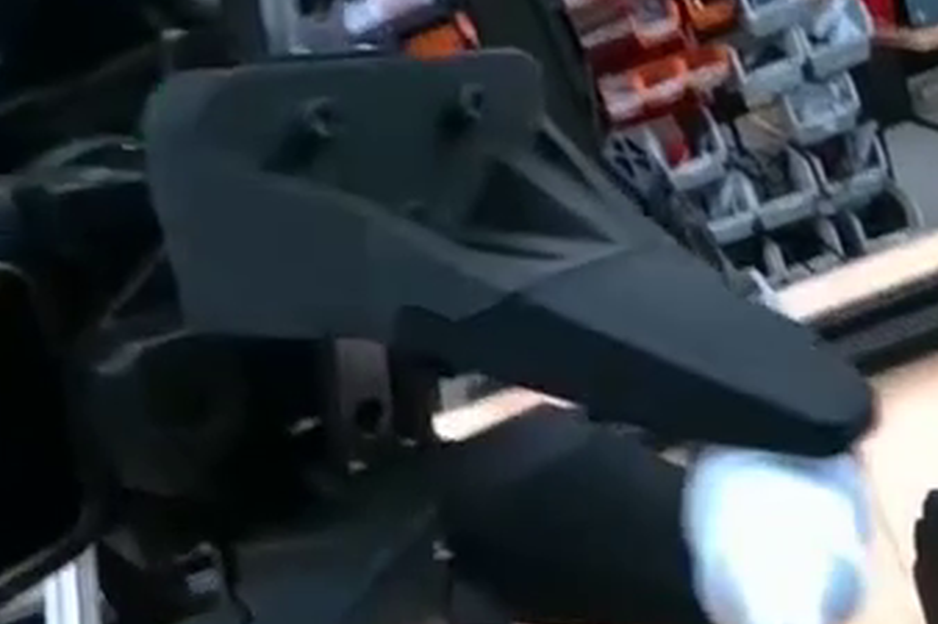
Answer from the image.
[request] Give the sideways, vertical and forward/back distances from the fingertips to the small bottle at (775, 508). [mm]
[reply] Right by 5 mm, up by 18 mm and back by 29 mm
